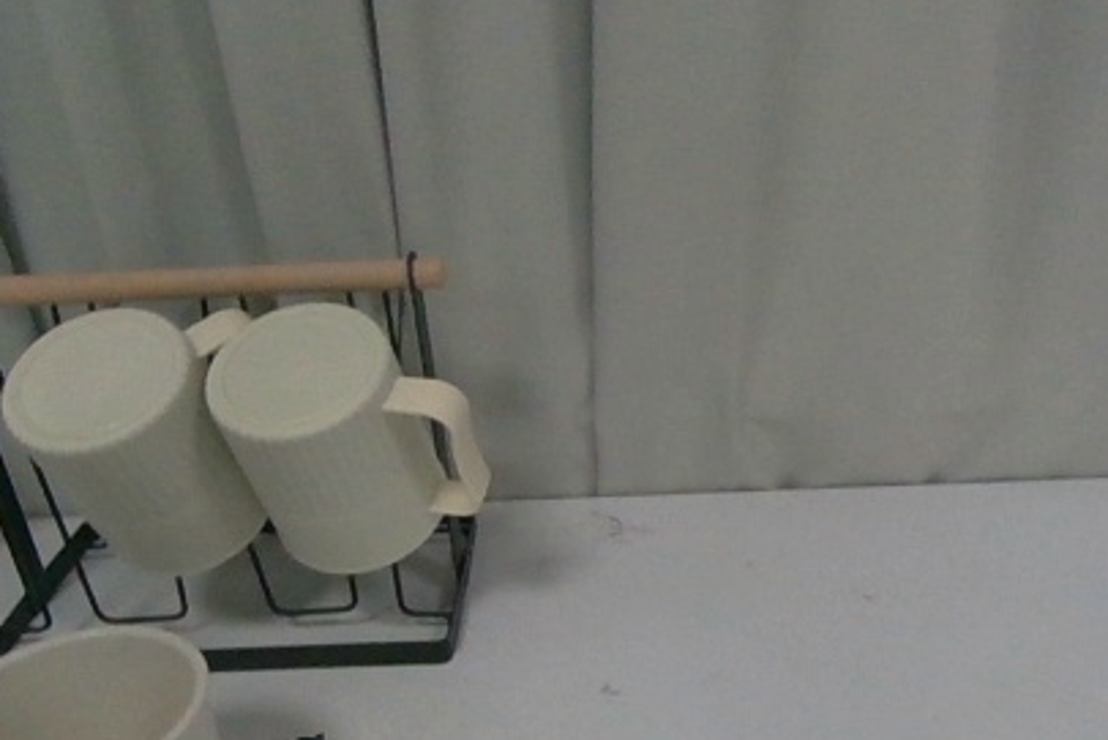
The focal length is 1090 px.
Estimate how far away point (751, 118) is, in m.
0.505
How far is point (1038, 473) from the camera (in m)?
0.648
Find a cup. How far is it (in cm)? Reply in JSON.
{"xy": [320, 416], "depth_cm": 41.8}
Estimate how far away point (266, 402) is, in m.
0.422
